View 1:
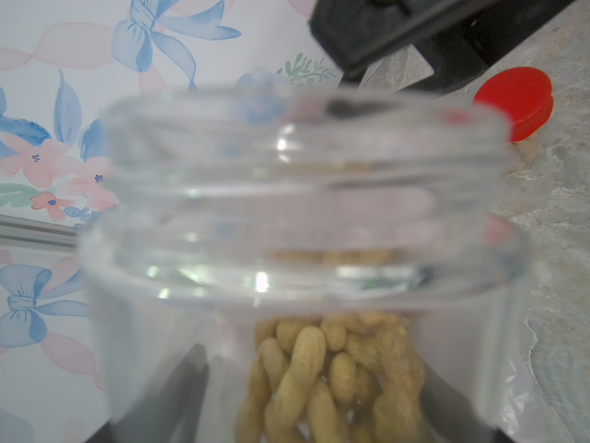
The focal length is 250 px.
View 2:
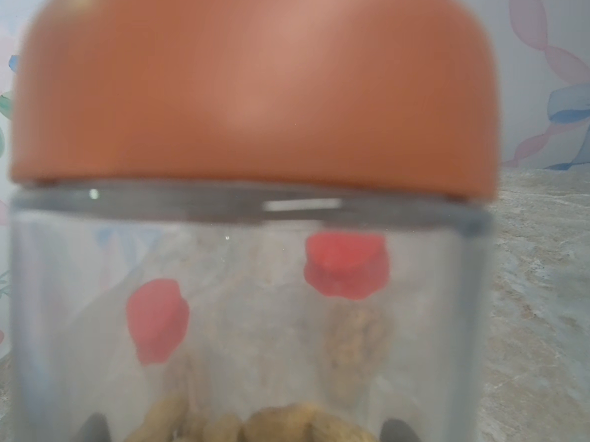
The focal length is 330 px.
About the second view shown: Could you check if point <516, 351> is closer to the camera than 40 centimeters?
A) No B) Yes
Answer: B
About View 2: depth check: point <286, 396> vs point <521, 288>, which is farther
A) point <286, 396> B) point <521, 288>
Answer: B
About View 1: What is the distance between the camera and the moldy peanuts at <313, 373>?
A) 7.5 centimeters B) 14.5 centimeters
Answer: A
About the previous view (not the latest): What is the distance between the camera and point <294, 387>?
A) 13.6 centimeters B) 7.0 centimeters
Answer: B
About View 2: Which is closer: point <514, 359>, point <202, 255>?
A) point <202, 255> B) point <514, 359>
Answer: A
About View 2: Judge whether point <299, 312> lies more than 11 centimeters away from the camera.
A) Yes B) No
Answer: B
